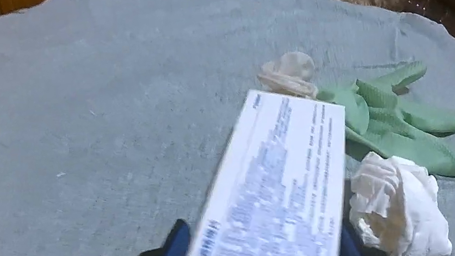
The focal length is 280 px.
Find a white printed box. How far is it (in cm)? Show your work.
Pixel: (280, 195)
Edges: (209, 186), (343, 210)
Size in pixels = √((343 − 209)² + (210 − 186)²) = 136 px
True size ≈ 5.4 cm
Distance = focal length × true size ÷ size in pixels = 280 × 5.4 ÷ 136 = 11.1 cm
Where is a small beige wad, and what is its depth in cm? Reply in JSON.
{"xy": [291, 73], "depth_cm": 17.4}
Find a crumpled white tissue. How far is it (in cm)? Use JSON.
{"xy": [399, 208], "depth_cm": 10.7}
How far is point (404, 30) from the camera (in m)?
0.331
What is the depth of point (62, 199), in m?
0.135
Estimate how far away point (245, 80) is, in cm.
21.9
